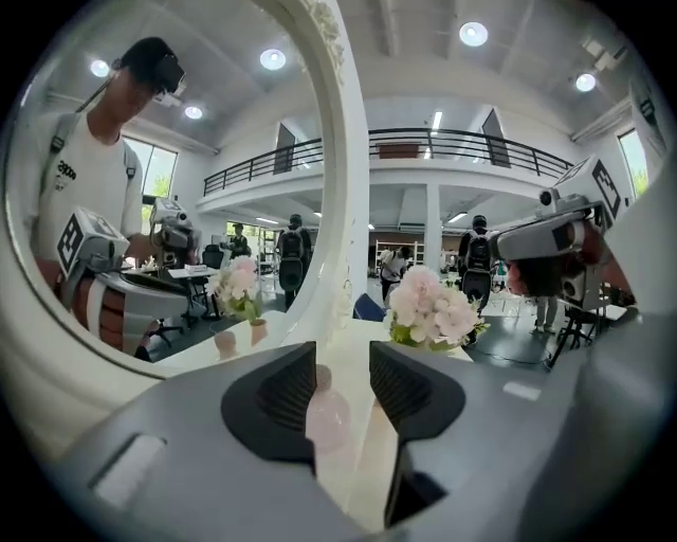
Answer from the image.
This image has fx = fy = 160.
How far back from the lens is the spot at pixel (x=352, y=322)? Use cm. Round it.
Roughly 53 cm
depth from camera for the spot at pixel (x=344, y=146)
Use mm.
Roughly 326 mm
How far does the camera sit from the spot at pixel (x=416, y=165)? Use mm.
Roughly 2337 mm
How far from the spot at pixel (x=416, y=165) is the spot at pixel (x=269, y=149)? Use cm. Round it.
Roughly 316 cm
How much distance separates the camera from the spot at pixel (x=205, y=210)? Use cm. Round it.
Roughly 365 cm
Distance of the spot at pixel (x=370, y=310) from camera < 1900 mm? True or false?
True
